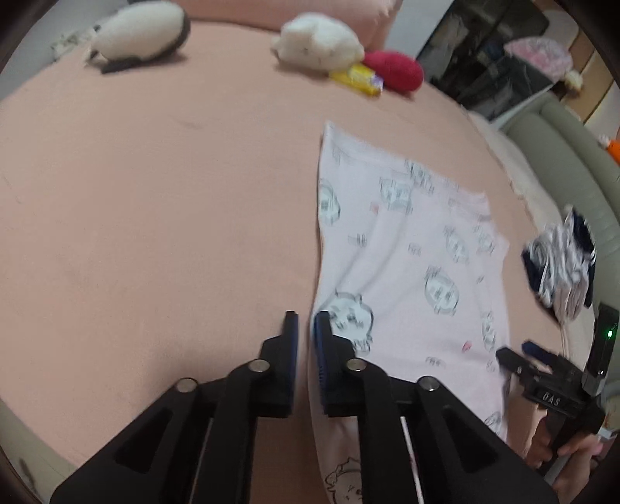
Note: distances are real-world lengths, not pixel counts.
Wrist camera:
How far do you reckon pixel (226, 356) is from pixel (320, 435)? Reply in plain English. Somewhere around 6.6 centimetres.
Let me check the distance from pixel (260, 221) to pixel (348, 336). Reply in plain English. Somewhere around 9.4 centimetres.
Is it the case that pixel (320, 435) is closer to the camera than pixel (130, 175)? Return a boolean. True
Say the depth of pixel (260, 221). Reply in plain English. Pixel (260, 221) sits about 16.0 centimetres away.
